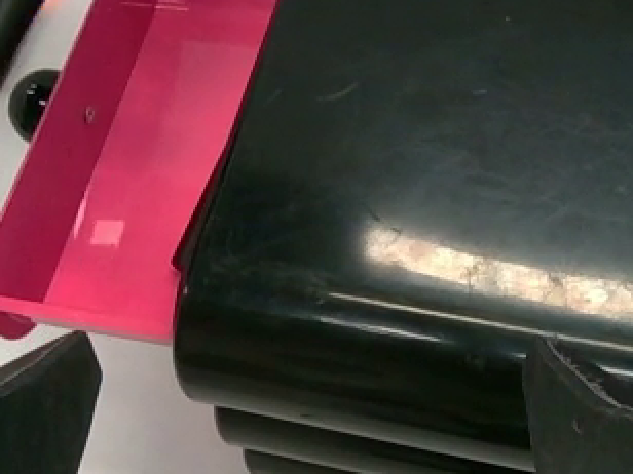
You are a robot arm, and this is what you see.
[request] In this image, which is closer: point [17, 278] or point [362, 269]?
[reply] point [362, 269]
[request] Report the point-to-point distance between point [142, 25] and point [469, 376]. Measure in centimeters. Leave out the unit.
[reply] 20.7
[request] how far apart point [208, 249] and point [362, 269]
Measure in centimeters. Leave out the unit.
[reply] 4.6
[request] Is point [469, 376] nearer the camera than point [142, 25], or is it the reverse?
[reply] point [469, 376]
[request] Need depth of point [315, 382] from the camera. Measure in centimeters. Leave out the unit.
[reply] 23.5
[request] Where along the depth axis is point [208, 249], counting from the camera, in centimeters? Leave out the unit.
[reply] 23.9
[request] Tell me if point [453, 349] is beyond 40 cm from the camera. Yes or no?
[reply] no
[request] What's the distance between point [453, 349] and point [315, 382], in centimeters? Leave out the unit.
[reply] 4.2
